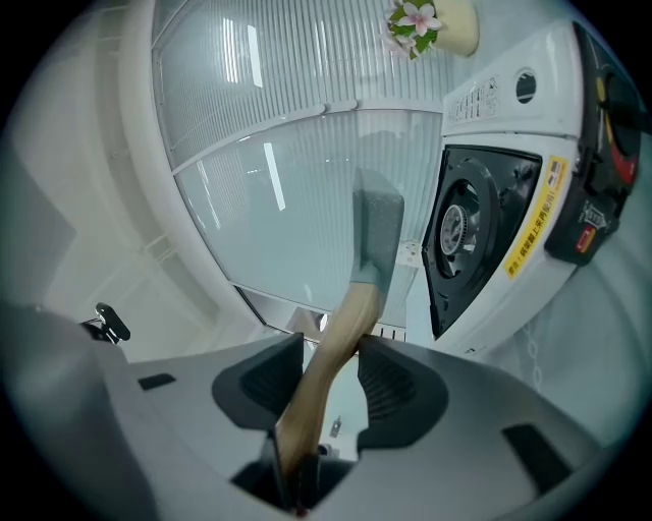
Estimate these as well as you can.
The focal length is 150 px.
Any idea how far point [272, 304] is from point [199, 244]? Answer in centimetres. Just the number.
129.6

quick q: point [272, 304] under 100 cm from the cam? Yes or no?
No.

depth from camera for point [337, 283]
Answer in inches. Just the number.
34.6

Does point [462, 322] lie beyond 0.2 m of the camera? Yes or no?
No.

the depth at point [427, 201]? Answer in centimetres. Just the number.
45.9

